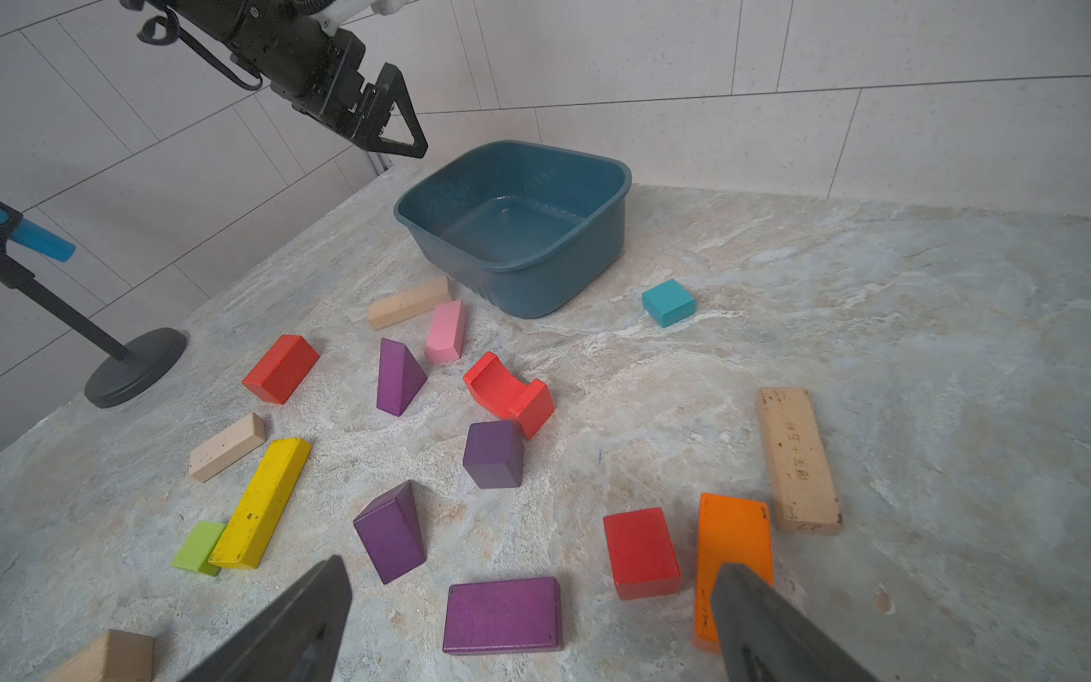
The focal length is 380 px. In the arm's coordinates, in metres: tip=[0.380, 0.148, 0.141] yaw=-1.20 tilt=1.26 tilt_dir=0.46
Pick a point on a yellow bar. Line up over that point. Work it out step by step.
Yellow bar: at (240, 548)
Where the gripper would land: (599, 667)
Gap right in the picture ~ -0.236 m
Gap up in the picture ~ 0.064 m
Picture right, in the arm's axes = (cos(yaw), sin(yaw)) = (cos(-1.20), sin(-1.20)) = (0.362, -0.932)
Picture up, in the arm's axes = (-sin(yaw), cos(yaw)) = (0.932, 0.362)
Move = gap right * picture right + gap up * picture up = -0.236 * (0.362, -0.932) + 0.064 * (0.932, 0.362) = (-0.026, 0.243) m
Goal = tip + move = (0.380, 0.148) + (-0.026, 0.243) = (0.354, 0.391) m
Distance to move = sqrt((-0.026)**2 + 0.243**2) = 0.244 m
Lined up before the move (within 0.02 m)? 0.244 >= 0.02, so no
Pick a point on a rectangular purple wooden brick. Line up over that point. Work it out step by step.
Rectangular purple wooden brick: at (502, 616)
Where the gripper would land: (599, 667)
Gap right in the picture ~ -0.046 m
Gap up in the picture ~ 0.018 m
Picture right, in the arm's axes = (cos(yaw), sin(yaw)) = (cos(-1.20), sin(-1.20)) = (0.362, -0.932)
Picture up, in the arm's axes = (-sin(yaw), cos(yaw)) = (0.932, 0.362)
Move = gap right * picture right + gap up * picture up = -0.046 * (0.362, -0.932) + 0.018 * (0.932, 0.362) = (0.000, 0.049) m
Goal = tip + move = (0.380, 0.148) + (0.000, 0.049) = (0.380, 0.197) m
Distance to move = sqrt(0.000**2 + 0.049**2) = 0.049 m
Lined up before the move (within 0.02 m)? 0.049 >= 0.02, so no
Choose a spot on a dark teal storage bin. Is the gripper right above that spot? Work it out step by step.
Dark teal storage bin: at (517, 216)
Where the gripper would land: (599, 667)
Gap right in the picture ~ -0.052 m
Gap up in the picture ~ 0.408 m
Picture right, in the arm's axes = (cos(yaw), sin(yaw)) = (cos(-1.20), sin(-1.20)) = (0.362, -0.932)
Picture up, in the arm's axes = (-sin(yaw), cos(yaw)) = (0.932, 0.362)
Move = gap right * picture right + gap up * picture up = -0.052 * (0.362, -0.932) + 0.408 * (0.932, 0.362) = (0.361, 0.196) m
Goal = tip + move = (0.380, 0.148) + (0.361, 0.196) = (0.741, 0.344) m
Distance to move = sqrt(0.361**2 + 0.196**2) = 0.411 m
Lined up (within 0.02 m)? 0.411 >= 0.02, so no
